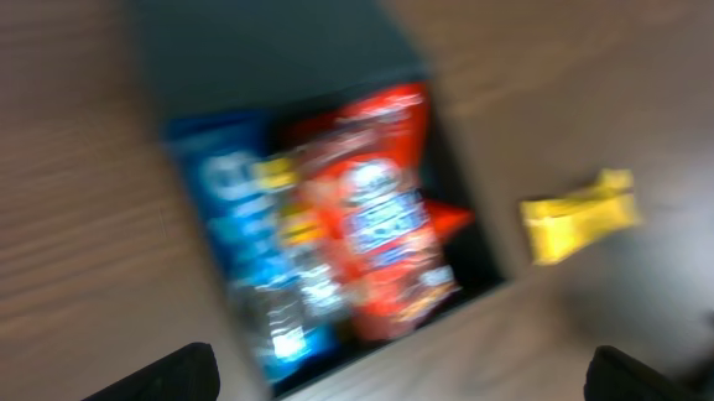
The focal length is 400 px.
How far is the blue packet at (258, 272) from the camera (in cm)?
25.3
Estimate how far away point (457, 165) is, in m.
0.32
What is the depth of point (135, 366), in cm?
29.6
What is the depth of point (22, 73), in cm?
29.5
